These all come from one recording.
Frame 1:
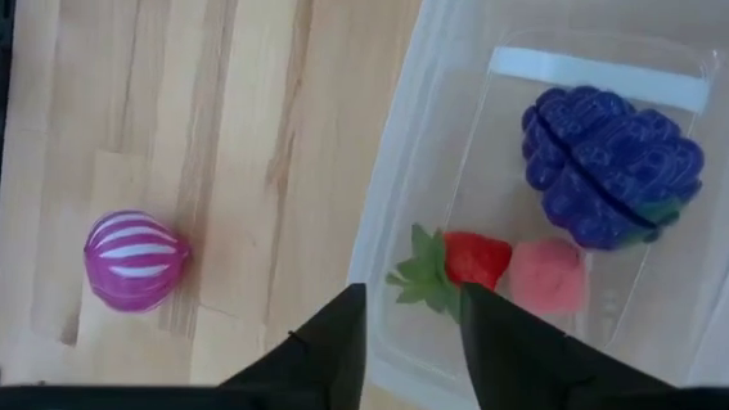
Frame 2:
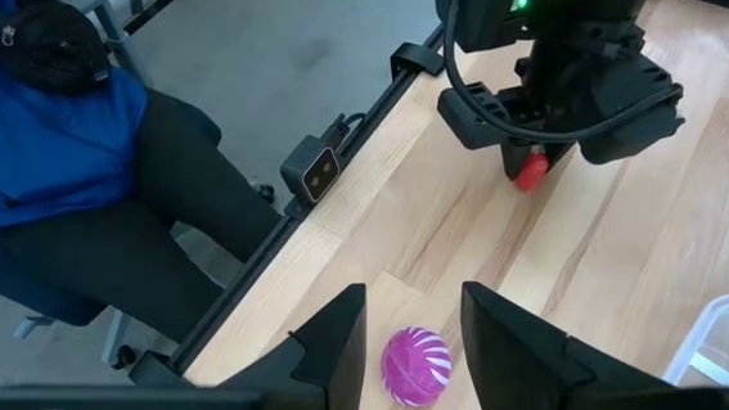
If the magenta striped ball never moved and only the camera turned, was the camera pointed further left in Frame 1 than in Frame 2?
no
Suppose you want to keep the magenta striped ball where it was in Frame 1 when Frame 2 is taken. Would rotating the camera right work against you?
no
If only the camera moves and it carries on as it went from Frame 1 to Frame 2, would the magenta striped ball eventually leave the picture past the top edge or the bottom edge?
the bottom edge
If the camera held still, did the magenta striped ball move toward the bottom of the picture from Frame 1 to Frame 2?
yes
